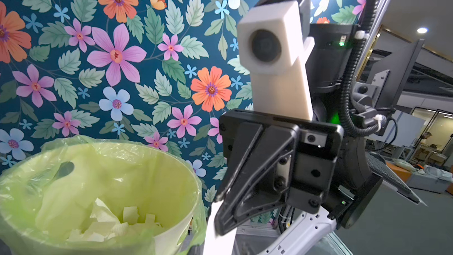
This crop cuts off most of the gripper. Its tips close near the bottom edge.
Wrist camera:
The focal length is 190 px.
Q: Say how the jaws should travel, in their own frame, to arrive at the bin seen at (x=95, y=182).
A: left by 10.5 inches, down by 5.8 inches, forward by 10.1 inches
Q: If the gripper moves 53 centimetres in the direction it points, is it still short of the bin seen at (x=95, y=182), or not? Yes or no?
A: no
